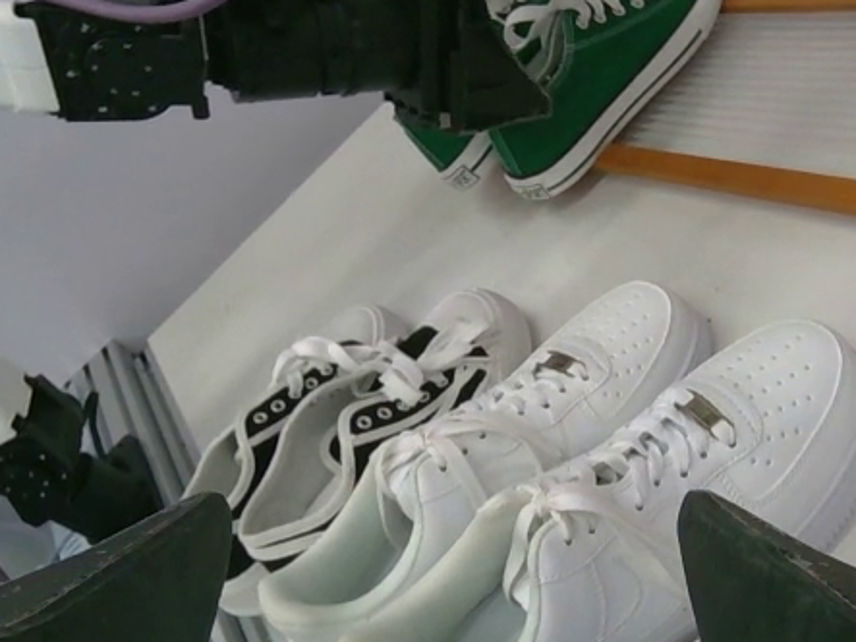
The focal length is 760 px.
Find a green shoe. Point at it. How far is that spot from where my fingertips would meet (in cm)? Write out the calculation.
Where the fingertips would meet: pixel (452, 509), depth ≈ 14.9 cm
Green shoe: pixel (619, 37), depth ≈ 53.7 cm
Forward = object depth − fingertip depth = 53.7 − 14.9 = 38.8 cm
Right of the fingertips ≈ 10.9 cm
Down from the fingertips ≈ -28.3 cm
Straight-line distance = √(forward² + right² + down²) = √(38.8² + 10.9² + (-28.3)²) = 49.2 cm
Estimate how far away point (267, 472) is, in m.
0.473
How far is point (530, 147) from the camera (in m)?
0.538
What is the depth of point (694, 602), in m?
0.141
